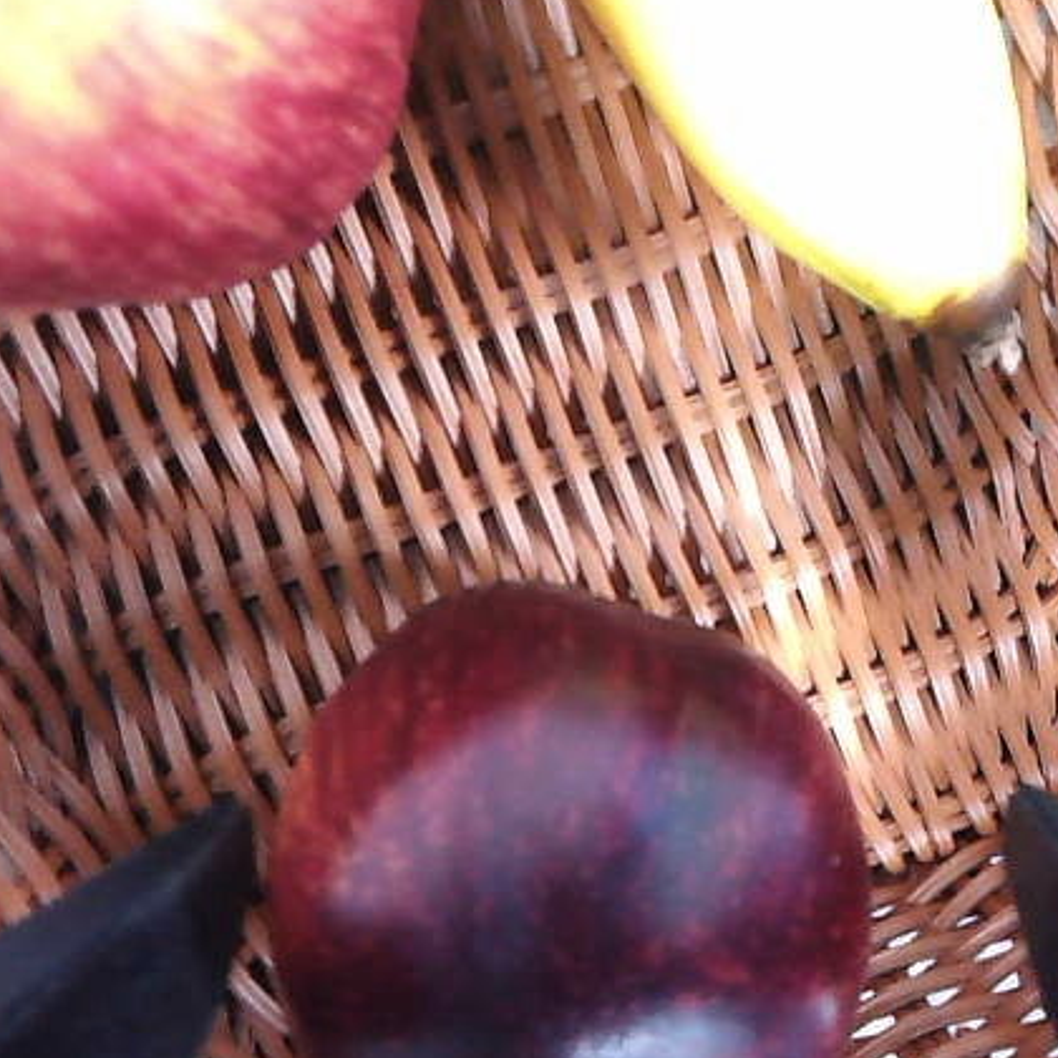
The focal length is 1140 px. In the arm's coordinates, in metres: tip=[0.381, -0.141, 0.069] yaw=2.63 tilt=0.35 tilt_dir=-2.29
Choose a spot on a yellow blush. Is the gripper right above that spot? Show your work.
Yellow blush: pixel (89, 109)
Spot straight below the gripper: (643, 825)
Offset right in the image ≈ -0.044 m
Offset up in the image ≈ 0.064 m
Image right, in the arm's axes = (cos(yaw), sin(yaw)) = (cos(2.63), sin(2.63)) = (-0.872, 0.490)
Image up, in the arm's axes = (-sin(yaw), cos(yaw)) = (-0.490, -0.872)
Move = offset right × image right + offset up × image up = -0.044 × (-0.872, 0.490) + 0.064 × (-0.490, -0.872) = (0.007, -0.077) m
New position = tip + move = (0.381, -0.141) + (0.007, -0.077) = (0.388, -0.218) m
Distance to move = √(0.007² + (-0.077)²) = 0.077 m
Lined up (within 0.02 m)? 0.077 ≥ 0.02, so no
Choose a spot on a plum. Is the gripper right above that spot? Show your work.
Plum: pixel (568, 880)
Spot straight below the gripper: (643, 825)
Offset right in the image ≈ -0.009 m
Offset up in the image ≈ 0.003 m
Image right, in the arm's axes = (cos(yaw), sin(yaw)) = (cos(2.63), sin(2.63)) = (-0.872, 0.490)
Image up, in the arm's axes = (-sin(yaw), cos(yaw)) = (-0.490, -0.872)
Move = offset right × image right + offset up × image up = -0.009 × (-0.872, 0.490) + 0.003 × (-0.490, -0.872) = (0.006, -0.007) m
New position = tip + move = (0.381, -0.141) + (0.006, -0.007) = (0.387, -0.148) m
Distance to move = √(0.006² + (-0.007)²) = 0.009 m
Lined up (within 0.02 m)? 0.009 < 0.02, so yes
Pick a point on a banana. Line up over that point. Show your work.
Banana: pixel (840, 96)
Spot straight below the gripper: (643, 825)
Offset right in the image ≈ 0.019 m
Offset up in the image ≈ 0.074 m
Image right, in the arm's axes = (cos(yaw), sin(yaw)) = (cos(2.63), sin(2.63)) = (-0.872, 0.490)
Image up, in the arm's axes = (-sin(yaw), cos(yaw)) = (-0.490, -0.872)
Move = offset right × image right + offset up × image up = 0.019 × (-0.872, 0.490) + 0.074 × (-0.490, -0.872) = (-0.053, -0.055) m
New position = tip + move = (0.381, -0.141) + (-0.053, -0.055) = (0.328, -0.196) m
Distance to move = √((-0.053)² + (-0.055)²) = 0.076 m
Lined up before the move (within 0.02 m)? 0.076 ≥ 0.02, so no
